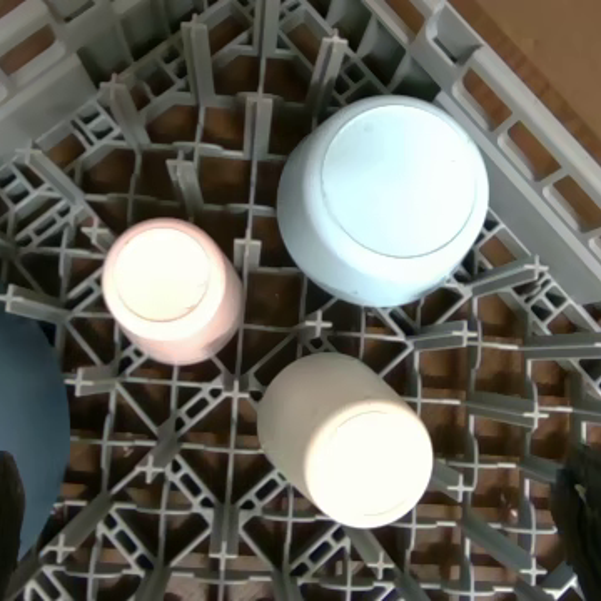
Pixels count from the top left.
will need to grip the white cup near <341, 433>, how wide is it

Roughly 5.8 cm.

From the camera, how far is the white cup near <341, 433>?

Estimated at 22.6 cm.

